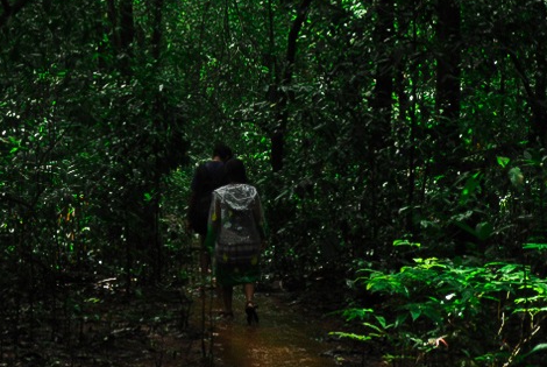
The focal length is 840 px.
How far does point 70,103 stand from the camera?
28.3ft

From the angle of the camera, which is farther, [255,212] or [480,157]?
[255,212]

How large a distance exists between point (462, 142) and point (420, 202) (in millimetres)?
851

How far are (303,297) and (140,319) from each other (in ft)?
8.05

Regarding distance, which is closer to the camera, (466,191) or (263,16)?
(466,191)

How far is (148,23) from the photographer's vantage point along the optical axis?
644 inches

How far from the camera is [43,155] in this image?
8.19 meters

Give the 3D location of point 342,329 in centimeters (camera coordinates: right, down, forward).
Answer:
(72, 151, 880)

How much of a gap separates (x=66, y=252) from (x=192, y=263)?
9.59 ft

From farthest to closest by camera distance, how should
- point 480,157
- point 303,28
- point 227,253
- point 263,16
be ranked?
point 263,16 > point 303,28 > point 227,253 > point 480,157

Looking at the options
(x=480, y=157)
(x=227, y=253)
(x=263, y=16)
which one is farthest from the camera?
(x=263, y=16)

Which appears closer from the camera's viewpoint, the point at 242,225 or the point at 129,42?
the point at 242,225

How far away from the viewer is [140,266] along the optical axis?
10498 millimetres

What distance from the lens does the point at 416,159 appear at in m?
9.24

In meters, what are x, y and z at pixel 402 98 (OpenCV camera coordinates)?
(1.40, -0.93, 9.27)

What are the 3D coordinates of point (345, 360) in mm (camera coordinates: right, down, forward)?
(637, 1578, 7561)

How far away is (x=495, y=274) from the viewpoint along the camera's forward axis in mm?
5485

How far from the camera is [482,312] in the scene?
5.50 m

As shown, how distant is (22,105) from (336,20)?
11.3 ft

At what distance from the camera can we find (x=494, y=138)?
27.6 feet

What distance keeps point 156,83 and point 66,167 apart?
265 cm

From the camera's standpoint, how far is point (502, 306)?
5.87 metres

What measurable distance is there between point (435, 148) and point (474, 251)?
2910 millimetres
